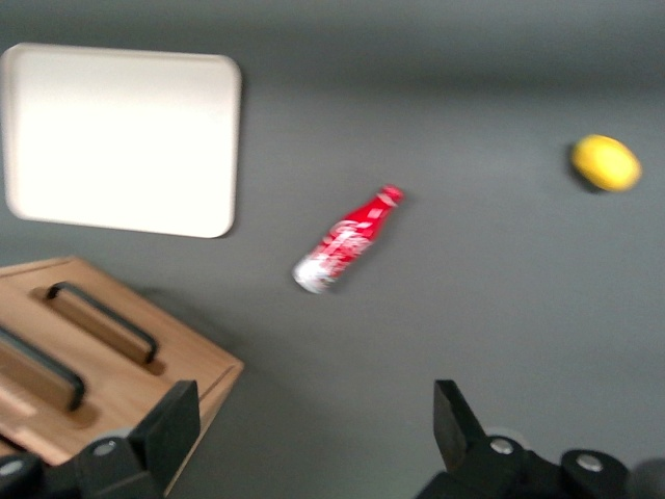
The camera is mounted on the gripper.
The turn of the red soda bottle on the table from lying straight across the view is 46°.
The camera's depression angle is 79°.
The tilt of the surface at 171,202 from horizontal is 0°.
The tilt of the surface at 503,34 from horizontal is 0°.
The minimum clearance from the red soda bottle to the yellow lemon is 24.2 cm.
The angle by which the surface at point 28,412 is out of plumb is 1°.
